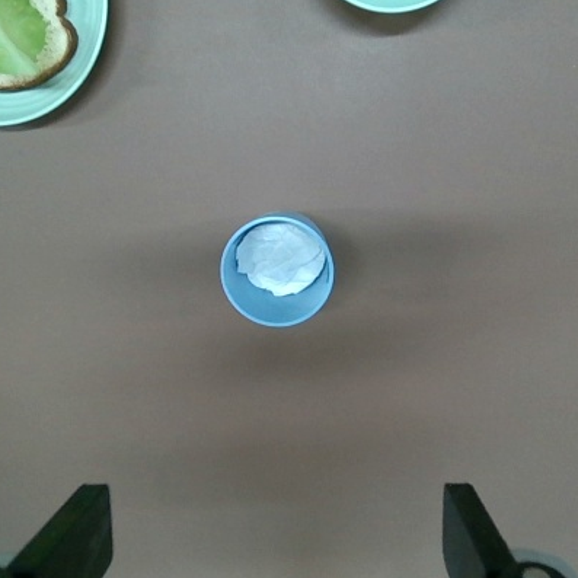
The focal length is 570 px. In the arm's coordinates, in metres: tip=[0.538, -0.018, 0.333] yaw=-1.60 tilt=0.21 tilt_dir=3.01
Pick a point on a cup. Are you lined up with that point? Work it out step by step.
Cup: at (278, 272)
Where the gripper would land: (308, 255)
Offset right in the picture ~ -0.024 m
Offset up in the picture ~ -0.014 m
Picture right, in the arm's axes = (cos(yaw), sin(yaw)) = (cos(-1.60), sin(-1.60)) = (-0.029, -1.000)
Picture up, in the arm's axes = (-sin(yaw), cos(yaw)) = (1.000, -0.029)
Move = offset right * picture right + offset up * picture up = -0.024 * (-0.029, -1.000) + (-0.014) * (1.000, -0.029) = (-0.013, 0.024) m
Target = tip + move = (0.538, -0.018) + (-0.013, 0.024) = (0.525, 0.006) m
Length of the move = sqrt((-0.013)**2 + 0.024**2) = 0.027 m
Lined up (within 0.02 m)? 0.027 >= 0.02, so no
